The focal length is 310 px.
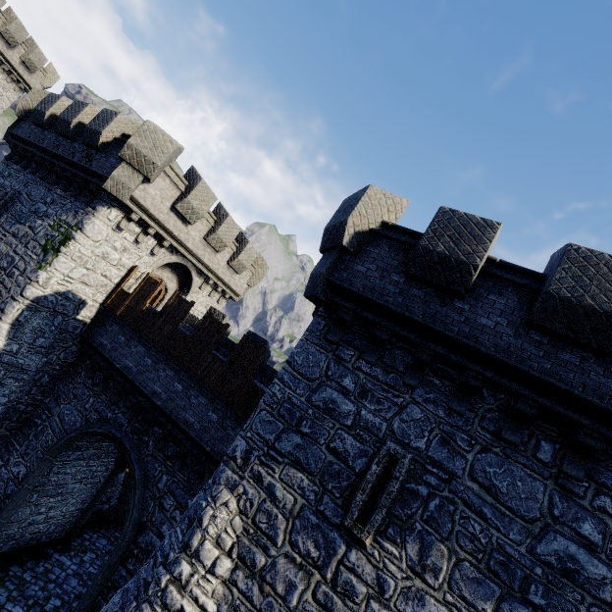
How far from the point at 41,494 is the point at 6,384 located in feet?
15.8

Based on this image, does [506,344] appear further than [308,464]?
No

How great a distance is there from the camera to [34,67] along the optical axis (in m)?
28.4

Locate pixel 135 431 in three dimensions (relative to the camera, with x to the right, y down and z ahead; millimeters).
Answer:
(-6391, 4686, 11870)

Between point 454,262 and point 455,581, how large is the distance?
19.1 ft

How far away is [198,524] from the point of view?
675cm

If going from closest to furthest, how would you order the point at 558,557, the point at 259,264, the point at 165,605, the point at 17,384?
the point at 558,557 → the point at 165,605 → the point at 17,384 → the point at 259,264

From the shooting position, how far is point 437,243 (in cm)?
689

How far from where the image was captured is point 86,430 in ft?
39.9

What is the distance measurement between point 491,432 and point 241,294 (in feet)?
56.5

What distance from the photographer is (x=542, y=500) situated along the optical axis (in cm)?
555

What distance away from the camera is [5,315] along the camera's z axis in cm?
1149

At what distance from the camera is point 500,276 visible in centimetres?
669

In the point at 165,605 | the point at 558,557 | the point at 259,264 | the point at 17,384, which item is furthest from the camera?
the point at 259,264

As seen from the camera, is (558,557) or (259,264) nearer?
(558,557)

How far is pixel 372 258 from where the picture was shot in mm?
7771

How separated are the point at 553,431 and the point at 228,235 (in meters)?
15.5

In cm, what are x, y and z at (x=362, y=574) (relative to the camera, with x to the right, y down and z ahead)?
(104, 494, 583)

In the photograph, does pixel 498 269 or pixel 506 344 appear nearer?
pixel 506 344

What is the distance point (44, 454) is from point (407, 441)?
14184mm

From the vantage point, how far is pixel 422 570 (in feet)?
18.5

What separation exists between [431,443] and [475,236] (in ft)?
14.5

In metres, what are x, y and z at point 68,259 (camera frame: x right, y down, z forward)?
(-9.19, -1.82, 12.15)
